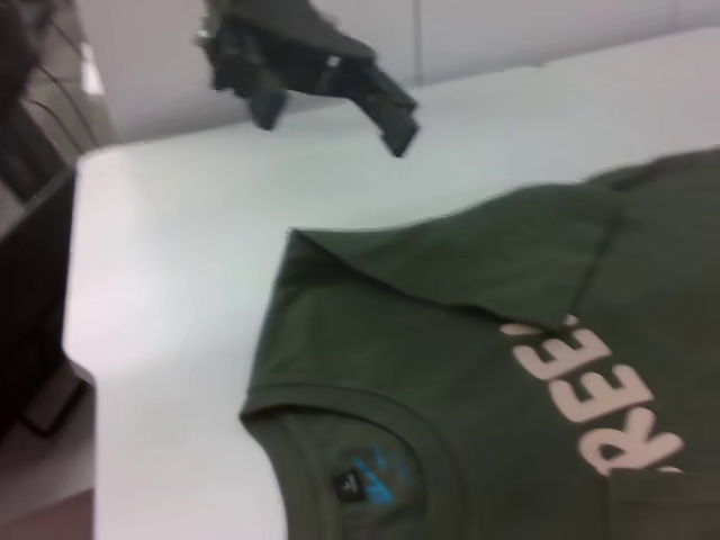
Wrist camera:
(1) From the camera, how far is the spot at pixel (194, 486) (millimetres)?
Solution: 404 millimetres
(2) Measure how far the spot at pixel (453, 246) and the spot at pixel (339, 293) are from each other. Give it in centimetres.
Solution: 10.9 centimetres
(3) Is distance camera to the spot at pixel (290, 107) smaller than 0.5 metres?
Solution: no
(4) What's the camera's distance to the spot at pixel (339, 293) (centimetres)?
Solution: 53.6 centimetres
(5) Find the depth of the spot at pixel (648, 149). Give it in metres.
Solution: 0.681 metres
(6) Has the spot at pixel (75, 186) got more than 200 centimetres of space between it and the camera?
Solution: no
